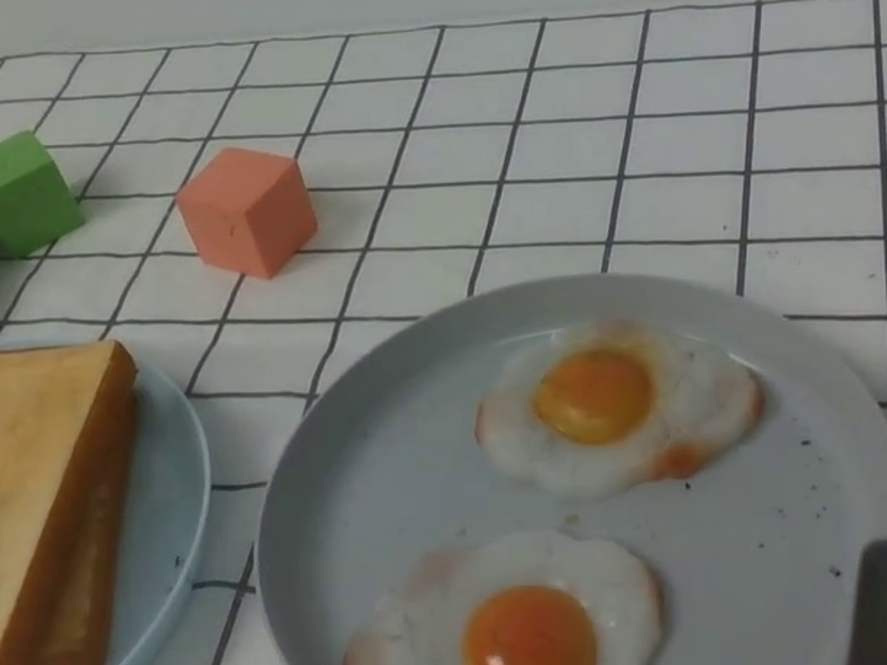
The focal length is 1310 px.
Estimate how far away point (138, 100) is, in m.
0.640
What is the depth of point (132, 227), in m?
0.563
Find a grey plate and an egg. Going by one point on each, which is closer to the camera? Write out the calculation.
Grey plate: pixel (389, 494), depth ≈ 41.6 cm
Egg: pixel (500, 654), depth ≈ 35.5 cm
Depths: 35.5 < 41.6
Closer: egg
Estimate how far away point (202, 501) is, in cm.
41.8
